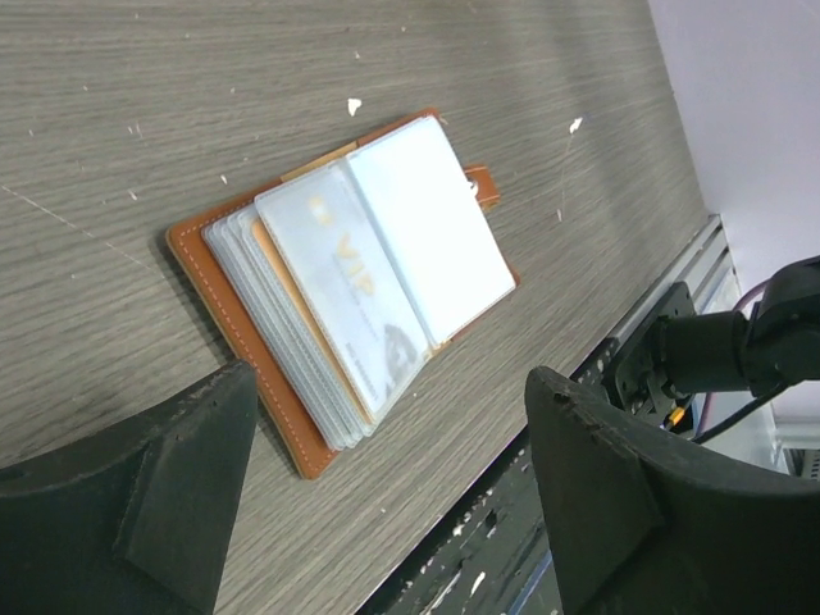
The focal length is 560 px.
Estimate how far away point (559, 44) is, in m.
0.422
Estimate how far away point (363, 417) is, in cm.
20.4
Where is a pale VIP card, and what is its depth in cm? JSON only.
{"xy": [320, 229], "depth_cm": 20.5}
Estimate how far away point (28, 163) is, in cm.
15.8
